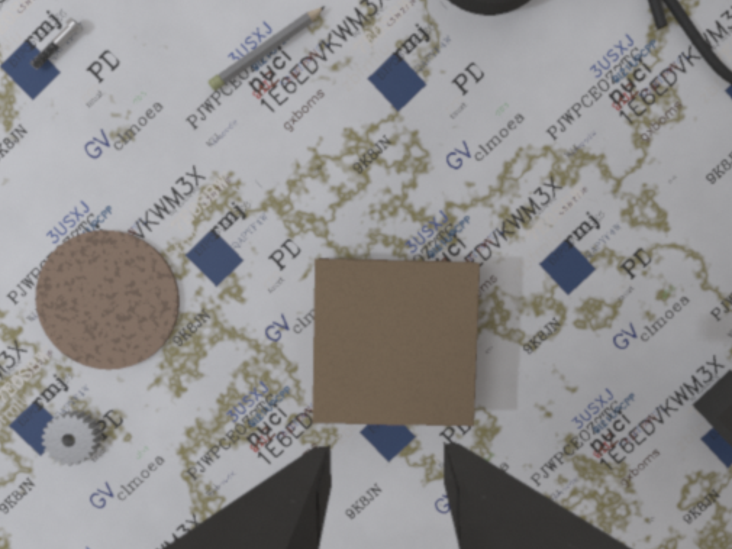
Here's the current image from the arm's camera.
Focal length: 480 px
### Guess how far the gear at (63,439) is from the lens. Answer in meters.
Its depth is about 0.344 meters.

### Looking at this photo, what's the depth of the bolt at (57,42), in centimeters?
I'd say 33.1 centimeters.

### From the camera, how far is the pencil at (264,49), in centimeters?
It's about 32.6 centimeters away.

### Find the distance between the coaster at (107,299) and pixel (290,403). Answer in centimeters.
14.5 centimeters or so.

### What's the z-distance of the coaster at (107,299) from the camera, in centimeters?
The coaster at (107,299) sits about 34.1 centimeters away.

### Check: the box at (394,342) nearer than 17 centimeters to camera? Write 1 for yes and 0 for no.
0

